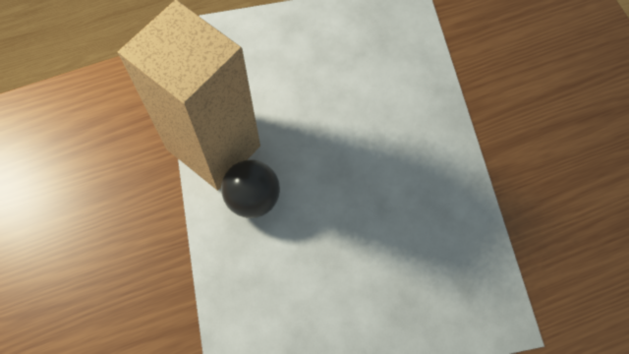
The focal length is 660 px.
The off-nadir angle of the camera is 23 deg.
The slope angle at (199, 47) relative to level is 0 deg.
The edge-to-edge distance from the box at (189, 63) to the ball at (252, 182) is 0.005 meters.
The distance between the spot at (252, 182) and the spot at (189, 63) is 0.142 meters.
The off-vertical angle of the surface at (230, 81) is 0 deg.
